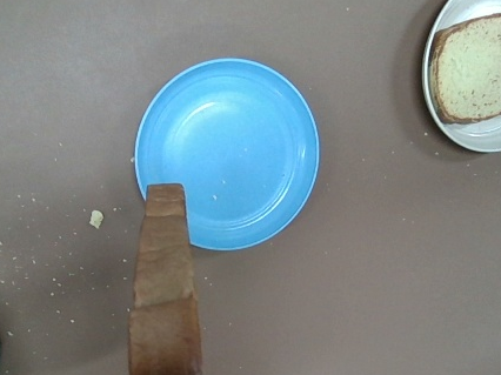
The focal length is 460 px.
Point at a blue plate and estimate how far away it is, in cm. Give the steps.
Location: (228, 131)
Endpoints: (163, 87), (295, 215)
Span in pixels = √((295 − 163)² + (215 − 87)²) = 184 px
True span ≈ 19.8 cm
Distance from the camera = focal length × true span ÷ span in pixels = 460 × 19.8 ÷ 184 = 49.5 cm
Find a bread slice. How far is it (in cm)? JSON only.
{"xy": [485, 66], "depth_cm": 49.7}
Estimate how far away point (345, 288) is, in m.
0.58
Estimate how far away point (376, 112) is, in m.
0.52
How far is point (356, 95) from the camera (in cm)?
50.7
